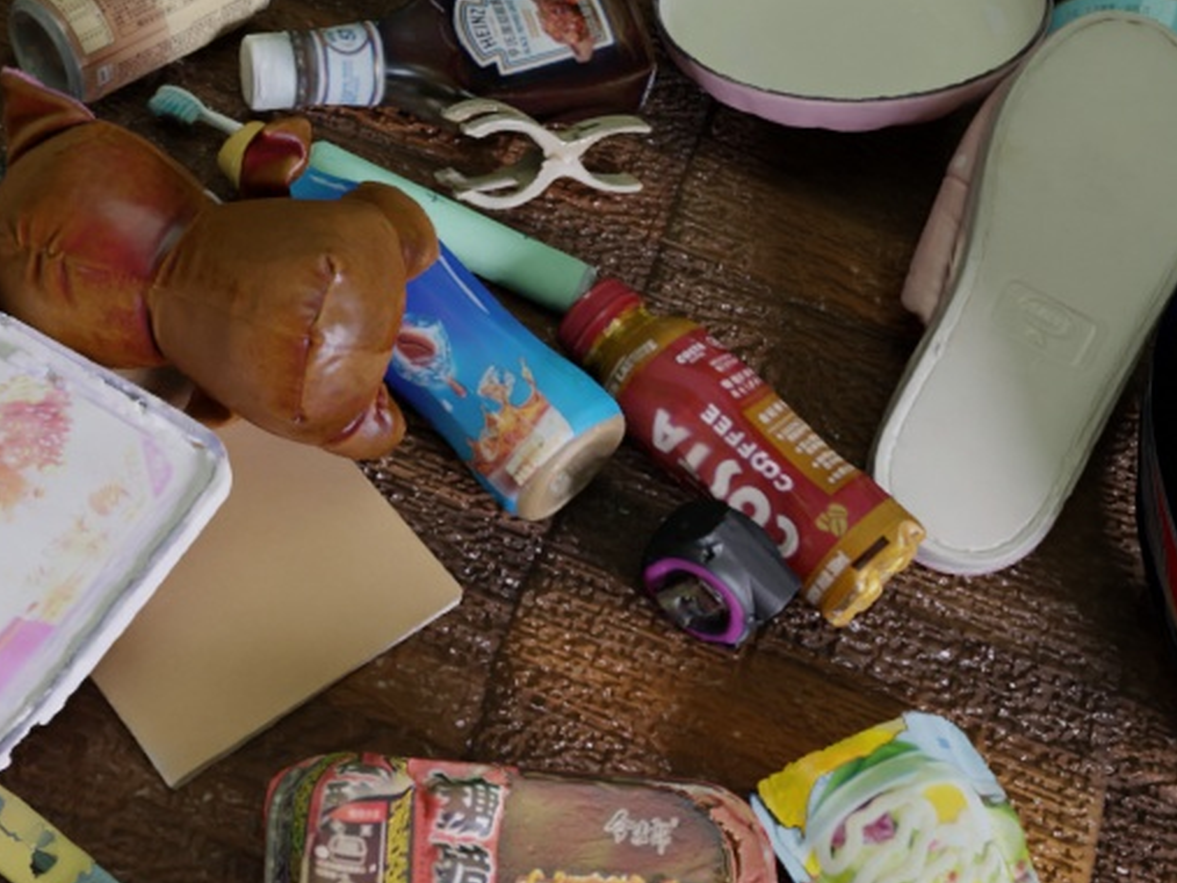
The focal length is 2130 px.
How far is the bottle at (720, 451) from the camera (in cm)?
91.0
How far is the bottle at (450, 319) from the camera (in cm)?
92.2
